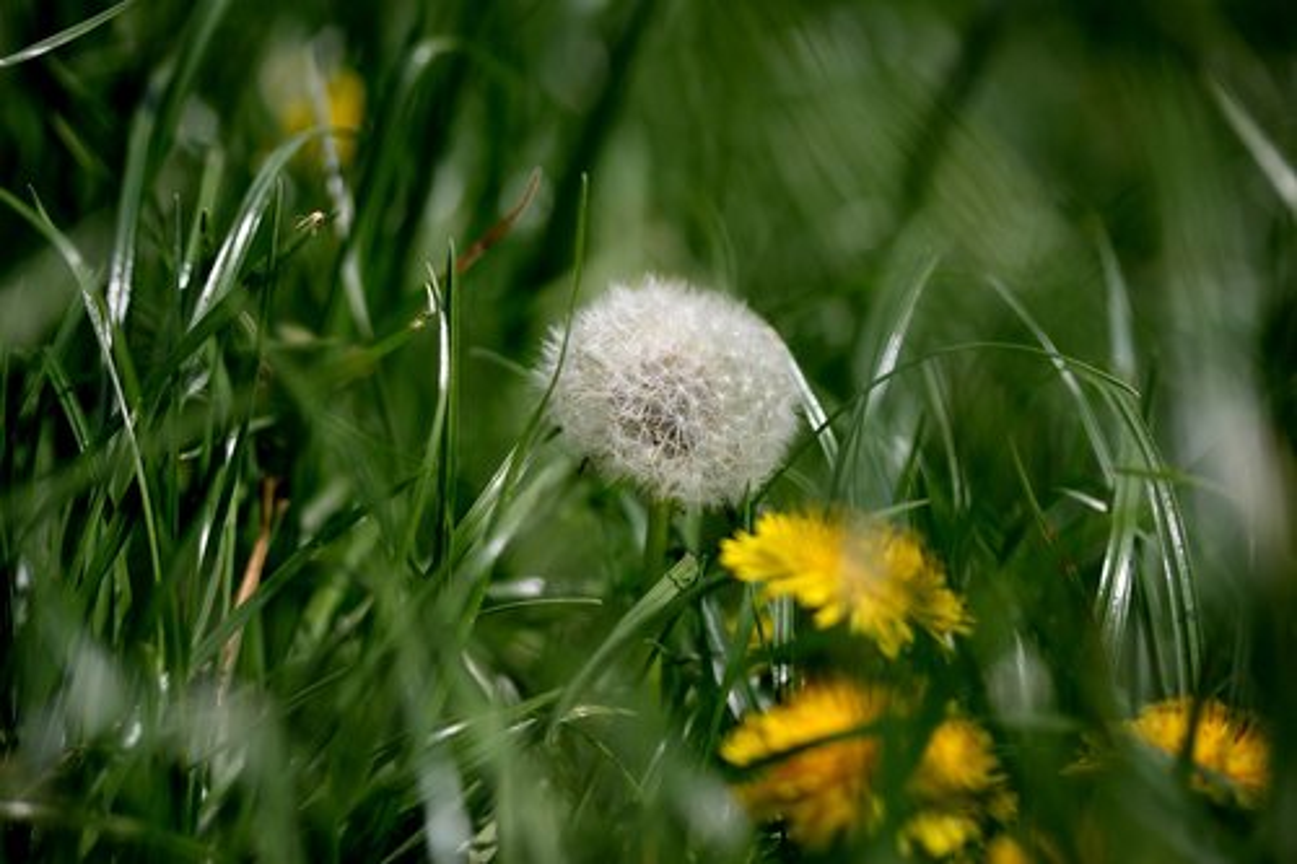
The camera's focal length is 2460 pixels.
Q: I'm about to grab the dandelion seed at [675, 390]. How wide is it (centimetres)? Round it.
A: ~4 centimeters
Q: What is the true length of the yellow dandelion flower at [849, 574], not its size in pixels (centimetres)? Round it.
A: ~4 centimeters
Q: i need the depth for the dandelion seed at [675, 390]
[centimetres] Round it.
A: ~39 centimeters
Q: how far apart the yellow dandelion flower at [849, 574] and the dandelion seed at [675, 390]
[centimetres] Round it.
A: ~5 centimeters
